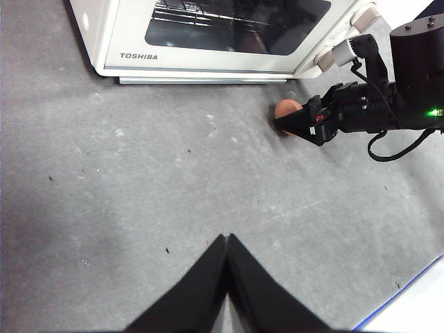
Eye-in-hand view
Q1. How far ahead, along the approach direction, is the egg at 286,108 from the gripper fingers, in inches?
A1. 13.9 in.

Q2. What is the fingertip distance to the oven at 208,34, in inches?
A2. 11.4 in.

Q3. I need to center on the egg at 286,108. Shift left or right?
A3. Right.

